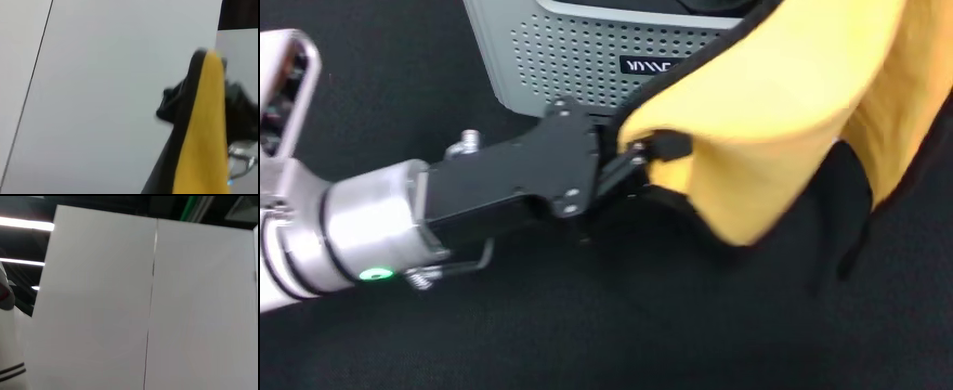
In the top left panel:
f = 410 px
what depth is the surface at <48, 27> at
Give it in mm.
=> 974 millimetres
quick q: the surface at <152, 29> under 2000 millimetres from the cam?
=> Yes
The surface at <37, 10> is how far from the camera (mm)?
=> 944 millimetres
What is the depth value of the surface at <22, 92> (mm)?
=> 910 millimetres
Tell me the depth offset from the surface at <122, 36> to the surface at <239, 19>. Give it in mm.
=> 3018 millimetres
Any idea how far the surface at <152, 29> is from the surface at <239, 19> (mm)?
=> 3229 millimetres
